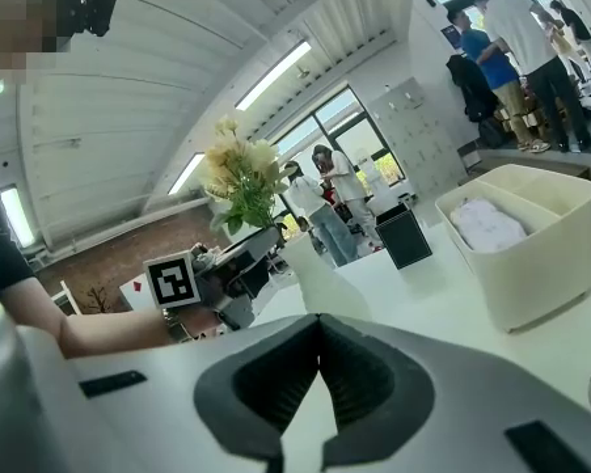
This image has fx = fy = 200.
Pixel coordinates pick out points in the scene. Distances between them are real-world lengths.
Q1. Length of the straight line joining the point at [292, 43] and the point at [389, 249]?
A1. Roughly 9.5 ft.

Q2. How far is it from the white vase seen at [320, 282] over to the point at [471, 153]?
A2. My estimate is 11.6 ft.

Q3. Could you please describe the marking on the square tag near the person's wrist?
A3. It has a blocky black-and-white pattern, like a fiducial marker.

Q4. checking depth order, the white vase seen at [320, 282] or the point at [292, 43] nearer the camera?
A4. The white vase seen at [320, 282] sits closer.

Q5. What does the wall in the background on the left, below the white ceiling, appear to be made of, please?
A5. Reddish-brown brick

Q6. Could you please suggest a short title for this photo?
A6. Gripper at a table in a busy room

